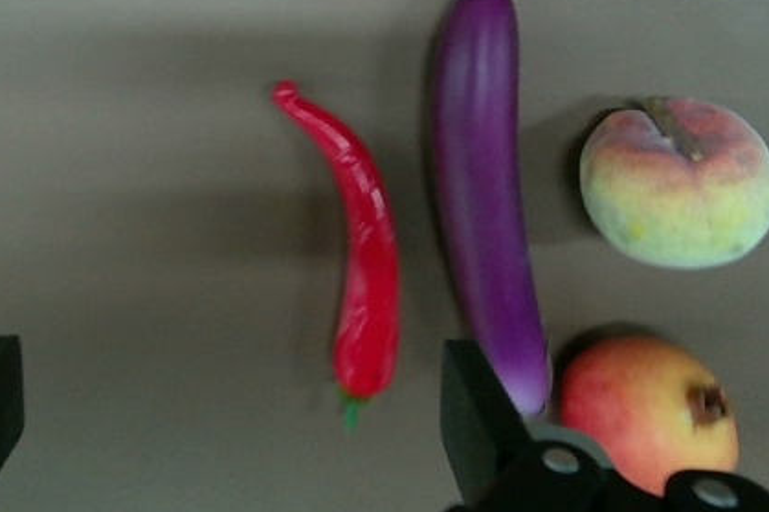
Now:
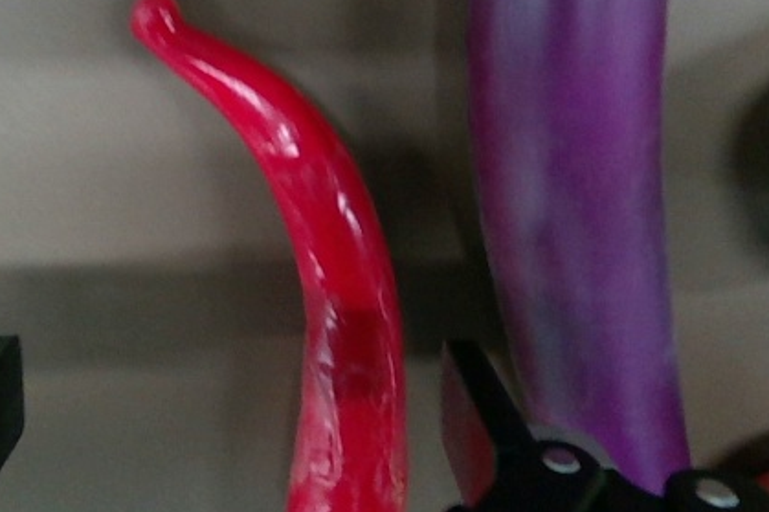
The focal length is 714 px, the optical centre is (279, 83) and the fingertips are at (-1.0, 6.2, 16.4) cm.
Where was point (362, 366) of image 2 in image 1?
[379, 267]
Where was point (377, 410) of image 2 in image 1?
[386, 287]
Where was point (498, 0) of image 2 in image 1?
[444, 94]
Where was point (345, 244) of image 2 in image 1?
[370, 207]
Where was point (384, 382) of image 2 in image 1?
[389, 275]
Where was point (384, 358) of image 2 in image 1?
[389, 263]
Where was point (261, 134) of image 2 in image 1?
[333, 150]
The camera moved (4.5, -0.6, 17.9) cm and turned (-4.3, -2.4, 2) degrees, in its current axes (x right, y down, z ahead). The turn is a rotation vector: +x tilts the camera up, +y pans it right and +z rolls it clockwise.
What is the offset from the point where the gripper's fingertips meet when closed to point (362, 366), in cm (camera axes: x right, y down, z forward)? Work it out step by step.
Match in image 1: (379, 267)
Lens distortion: small
Corrected for the turn = (379, 267) rotated by (4.3, 2.4, -2) degrees = (413, 208)
Shift in y = 208 − 366 = -158 px
Pixels from centre = 208 − 83 = 125 px
Depth = (focal length × move down − pixels from centre × move ahead) / shift = (714 × (-0.6) − 125 × 17.9) / (-158) = (-428.4 − 2237.5) / (-158) = -2665.9 / (-158) = 16.9 cm
Right of the camera = (x − centre x) × depth / focal length = (362 − 279) × 16.9 / 714 = 2.0 cm
Down from the camera = (y − centre y) × depth / focal length = (366 − 83) × 16.9 / 714 = 6.7 cm
Offset = (right, down, depth) − fingertips = (2.0, 6.7, 16.9) − (-1.0, 6.2, 16.4) = (3.0, 0.5, 0.5) cm
Between the fingers? maybe
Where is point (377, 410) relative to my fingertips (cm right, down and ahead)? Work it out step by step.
Match in image 1: (386, 287)
Lens distortion: small
Corrected for the turn = (386, 287) rotated by (4.3, 2.4, -2) degrees = (421, 227)
Shift in y = 227 − 410 = -183 px
Pixels from centre = 227 − 83 = 144 px
Depth = (focal length × move down − pixels from centre × move ahead) / shift = (714 × (-0.6) − 144 × 17.9) / (-183) = (-428.4 − 2577.6) / (-183) = -3006 / (-183) = 16.4 cm
Right of the camera = (x − centre x) × depth / focal length = (377 − 279) × 16.4 / 714 = 2.3 cm
Down from the camera = (y − centre y) × depth / focal length = (410 − 83) × 16.4 / 714 = 7.5 cm
Offset = (right, down, depth) − fingertips = (2.3, 7.5, 16.4) − (-1.0, 6.2, 16.4) = (3.3, 1.3, 0.0) cm
Between the fingers? maybe
